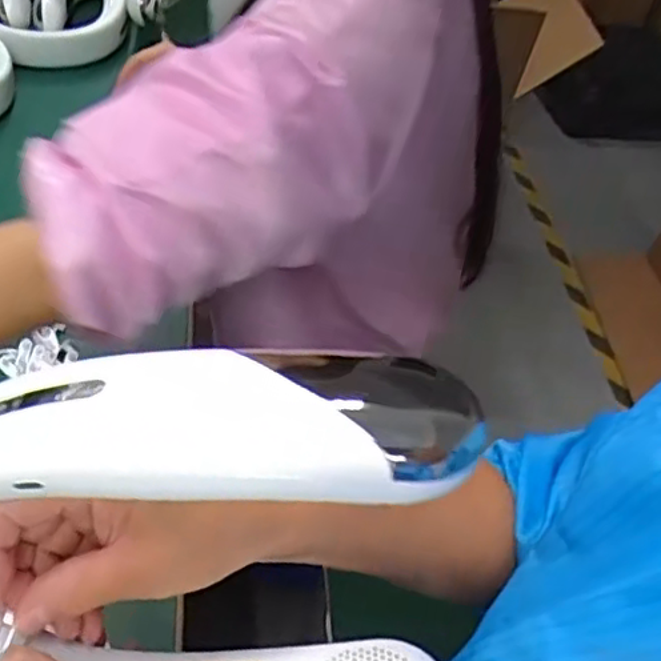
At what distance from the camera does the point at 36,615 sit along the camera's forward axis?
0.292m

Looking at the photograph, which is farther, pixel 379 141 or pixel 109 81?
pixel 109 81

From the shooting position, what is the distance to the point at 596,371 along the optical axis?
1.840 metres

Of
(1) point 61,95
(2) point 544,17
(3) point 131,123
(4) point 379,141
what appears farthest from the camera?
(2) point 544,17

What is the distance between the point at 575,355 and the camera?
73.23 inches

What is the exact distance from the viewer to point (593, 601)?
11.16 inches

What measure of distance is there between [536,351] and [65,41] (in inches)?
49.53

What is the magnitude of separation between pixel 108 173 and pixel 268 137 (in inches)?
3.73

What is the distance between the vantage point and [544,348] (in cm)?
180.5

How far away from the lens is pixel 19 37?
2.632 ft

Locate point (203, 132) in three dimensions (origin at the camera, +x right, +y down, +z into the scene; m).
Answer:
(-0.073, -0.112, 0.427)

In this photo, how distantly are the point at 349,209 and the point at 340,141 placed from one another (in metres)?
0.061

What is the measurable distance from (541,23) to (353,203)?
1.385 meters

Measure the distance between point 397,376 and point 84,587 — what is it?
0.516 feet

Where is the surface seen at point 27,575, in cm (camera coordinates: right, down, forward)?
(-13.2, 10.6, 31.3)

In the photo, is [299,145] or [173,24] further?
[173,24]

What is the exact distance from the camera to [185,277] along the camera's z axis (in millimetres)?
441

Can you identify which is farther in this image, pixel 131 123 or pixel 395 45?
pixel 395 45

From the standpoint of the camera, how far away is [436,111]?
579mm

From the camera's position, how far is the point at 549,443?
445mm

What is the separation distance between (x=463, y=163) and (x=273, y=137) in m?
0.283

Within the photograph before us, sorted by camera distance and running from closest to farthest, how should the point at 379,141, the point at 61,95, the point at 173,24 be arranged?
the point at 379,141
the point at 173,24
the point at 61,95

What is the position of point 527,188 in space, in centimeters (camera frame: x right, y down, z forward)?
(56.1, -40.9, 228.8)
